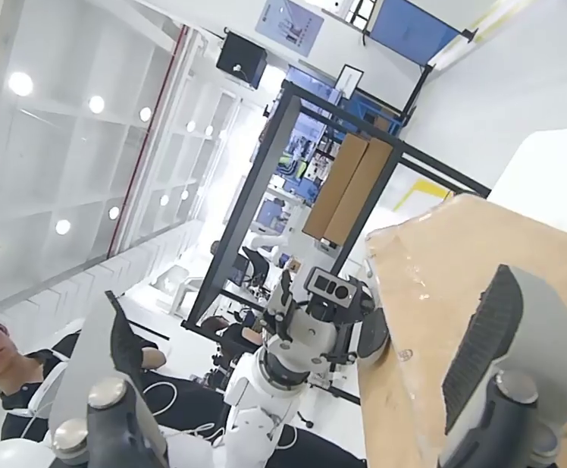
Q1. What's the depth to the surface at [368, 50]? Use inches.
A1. Roughly 140.2 in.

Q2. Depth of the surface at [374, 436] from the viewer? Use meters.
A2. Roughly 0.310 m.

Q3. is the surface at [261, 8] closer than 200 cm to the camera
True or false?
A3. False.

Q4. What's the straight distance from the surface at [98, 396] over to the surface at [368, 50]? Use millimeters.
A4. Roughly 4000 mm.

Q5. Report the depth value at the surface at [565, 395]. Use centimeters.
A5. Roughly 6.8 cm.

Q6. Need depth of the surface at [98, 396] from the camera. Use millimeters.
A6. Roughly 78 mm.

